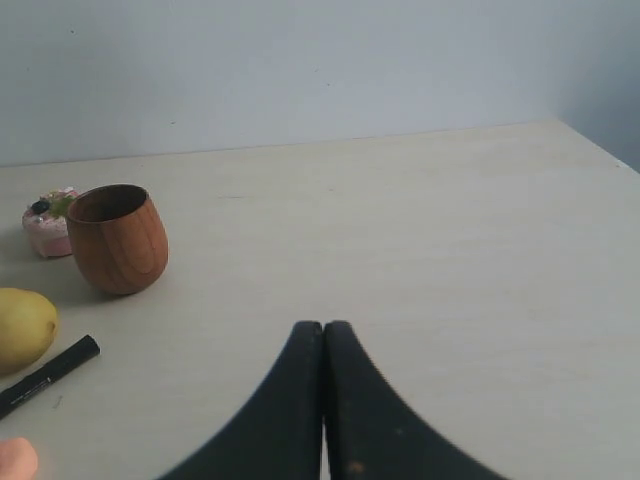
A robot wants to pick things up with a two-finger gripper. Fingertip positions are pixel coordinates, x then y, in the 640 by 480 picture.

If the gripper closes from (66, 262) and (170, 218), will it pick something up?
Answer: Yes

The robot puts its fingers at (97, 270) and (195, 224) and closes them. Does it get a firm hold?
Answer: No

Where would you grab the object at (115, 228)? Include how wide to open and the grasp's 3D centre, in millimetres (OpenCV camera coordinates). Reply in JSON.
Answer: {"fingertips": [[58, 250], [171, 219]], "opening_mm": 90, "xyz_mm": [-168, 11, 416]}

